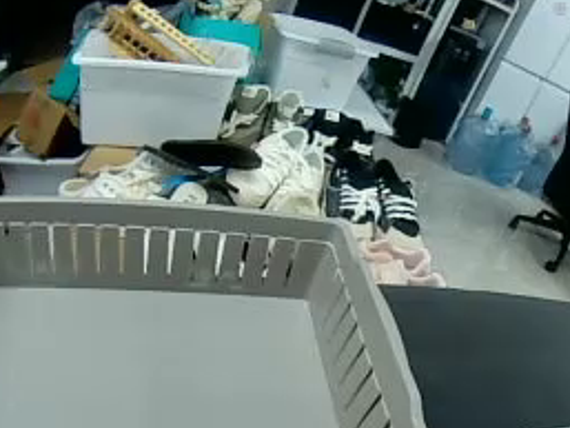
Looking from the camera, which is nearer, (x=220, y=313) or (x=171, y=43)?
(x=220, y=313)

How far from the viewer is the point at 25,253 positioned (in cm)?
34.4

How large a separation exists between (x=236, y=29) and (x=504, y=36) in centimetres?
237.6

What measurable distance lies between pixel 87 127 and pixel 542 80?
3.128 meters

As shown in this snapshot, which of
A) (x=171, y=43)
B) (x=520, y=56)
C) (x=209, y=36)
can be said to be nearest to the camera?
(x=171, y=43)

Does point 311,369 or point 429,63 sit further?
point 429,63

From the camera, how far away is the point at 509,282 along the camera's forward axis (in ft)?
6.608

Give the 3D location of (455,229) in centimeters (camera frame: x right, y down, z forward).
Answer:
(86.7, 6.1, 230.2)

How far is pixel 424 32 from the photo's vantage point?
3009 millimetres

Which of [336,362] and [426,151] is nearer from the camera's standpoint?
[336,362]

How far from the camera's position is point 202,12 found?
135.7cm

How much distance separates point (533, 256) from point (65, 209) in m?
2.491

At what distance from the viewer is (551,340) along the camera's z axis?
1.461ft

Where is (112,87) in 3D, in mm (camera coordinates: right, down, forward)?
(-404, -309, 1009)

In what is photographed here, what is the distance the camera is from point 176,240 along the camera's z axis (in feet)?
1.200

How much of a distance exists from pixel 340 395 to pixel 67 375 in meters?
0.202

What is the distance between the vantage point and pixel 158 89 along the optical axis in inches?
40.68

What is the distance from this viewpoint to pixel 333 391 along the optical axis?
12.82 inches

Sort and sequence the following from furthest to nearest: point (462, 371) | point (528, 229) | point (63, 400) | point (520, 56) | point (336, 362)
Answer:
point (520, 56)
point (528, 229)
point (462, 371)
point (336, 362)
point (63, 400)

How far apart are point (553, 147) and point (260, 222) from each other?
3.521 meters

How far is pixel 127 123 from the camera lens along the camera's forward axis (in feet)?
3.526

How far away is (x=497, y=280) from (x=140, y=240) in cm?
199.3

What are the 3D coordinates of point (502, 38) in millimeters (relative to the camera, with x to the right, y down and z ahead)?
(1397, -1341, 2933)
